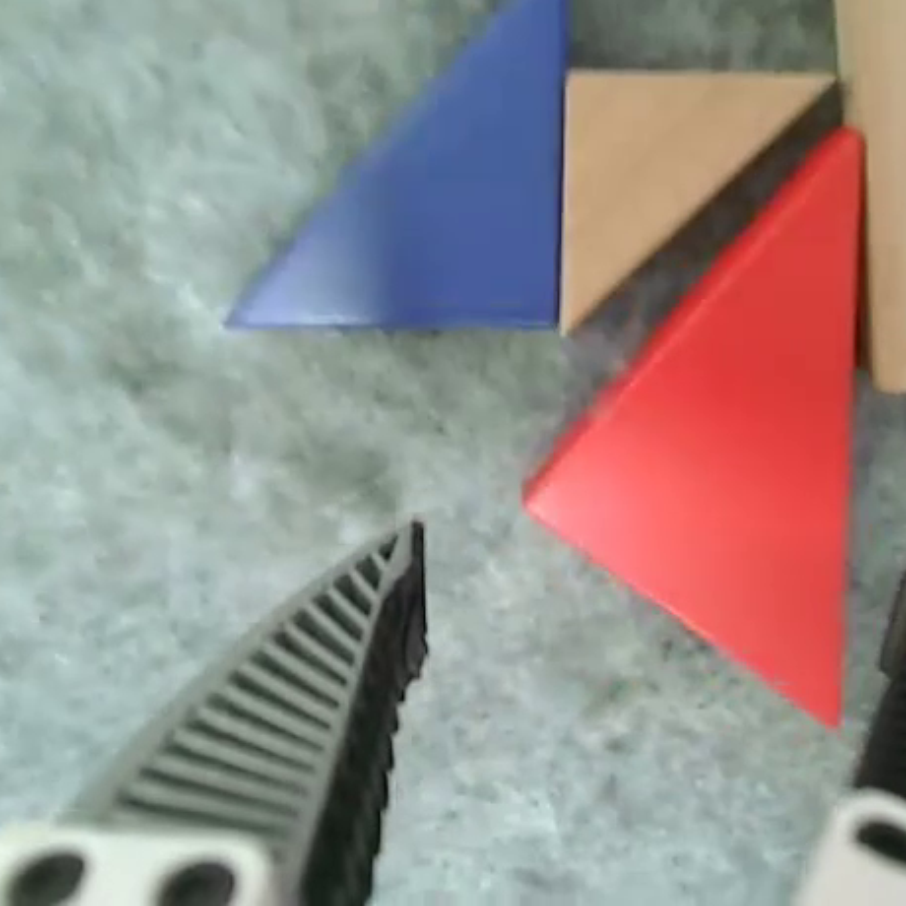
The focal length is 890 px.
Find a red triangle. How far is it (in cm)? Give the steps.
Pixel: (704, 477)
Edges: (586, 417), (850, 427)
Size in pixels = √((850 − 586)² + (427 − 417)²) = 264 px
Real size ≈ 3.4 cm
Depth = focal length × real size ÷ size in pixels = 890 × 3.4 ÷ 264 = 11.5 cm
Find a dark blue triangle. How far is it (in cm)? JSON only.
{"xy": [436, 235], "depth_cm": 11.1}
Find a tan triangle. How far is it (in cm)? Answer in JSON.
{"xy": [654, 138], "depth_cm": 10.5}
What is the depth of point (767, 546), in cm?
12.4
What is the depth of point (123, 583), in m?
0.140
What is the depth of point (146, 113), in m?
0.113
